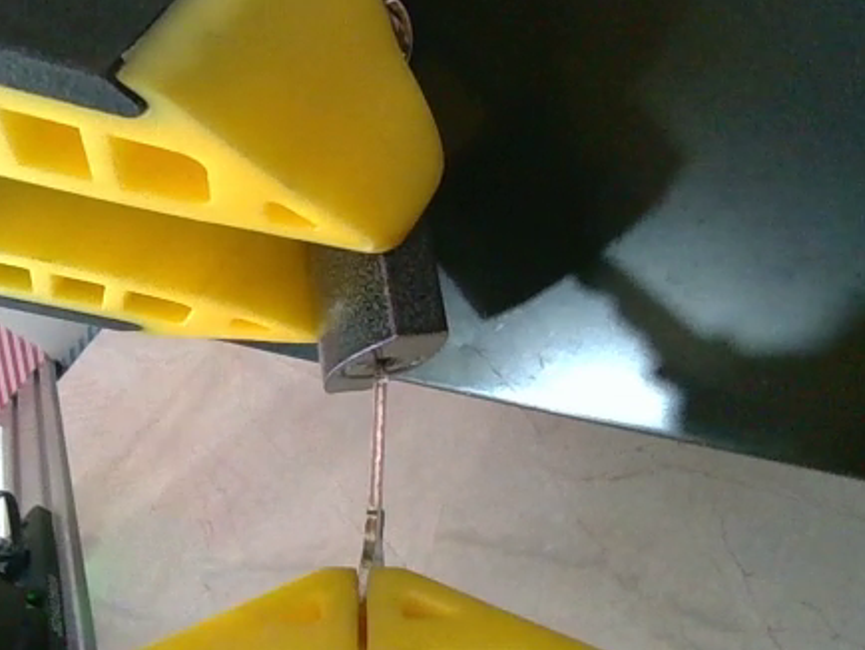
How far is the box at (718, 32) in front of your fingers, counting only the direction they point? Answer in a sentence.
In the pointing direction, the distance still to close between the jaws and the box at (718, 32) is 0.4 in.

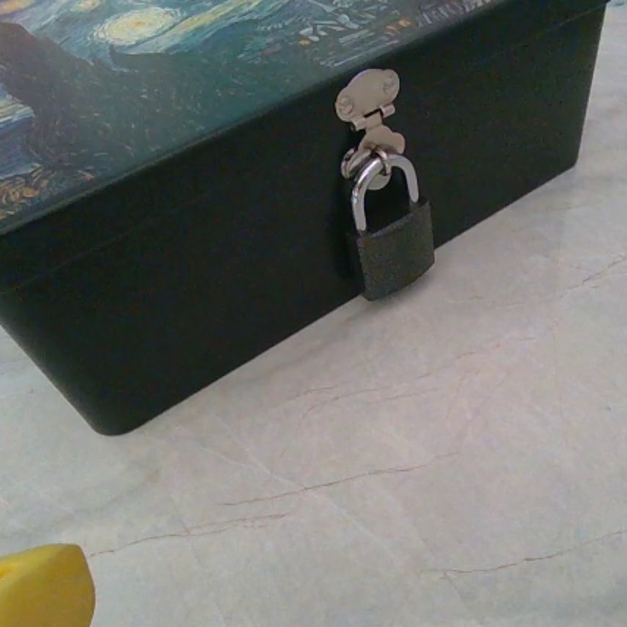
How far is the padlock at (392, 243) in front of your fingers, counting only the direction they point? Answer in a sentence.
In the pointing direction, the distance still to close between the jaws and the padlock at (392, 243) is 5.1 in.

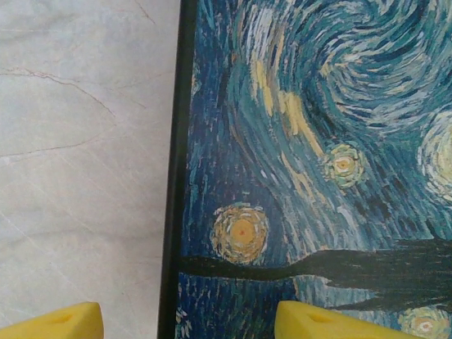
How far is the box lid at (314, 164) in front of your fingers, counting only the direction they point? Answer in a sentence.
In the pointing direction, the distance still to close between the jaws and the box lid at (314, 164) is 0.7 in.

